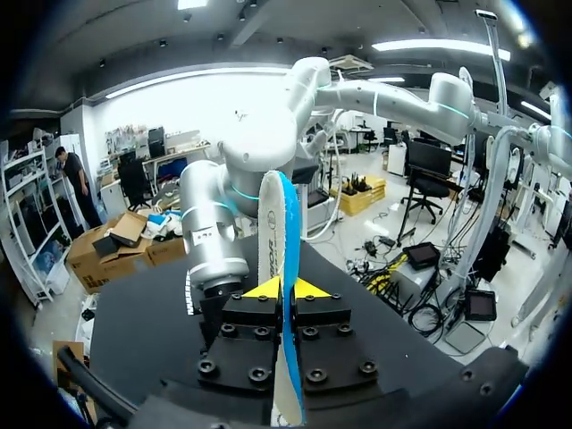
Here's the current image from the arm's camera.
**Please determine how far apart pixel <233, 112> and pixel <239, 66> are. Report lengths in metres.**
1.19

**Find the depth of pixel <239, 66>. Report lengths in metres.**
3.33

**What's the depth of pixel <349, 202> in this frame? Report lengths in metres.**
2.10

**Which is further off, pixel <214, 364> or pixel <234, 273>?**
pixel <234, 273>

**For my depth test, please say which of pixel <233, 112> and pixel <412, 275> is the farther object.**
pixel <233, 112>

**How much distance separates the camera from pixel <206, 135>? Report lengths in metres.**
3.95

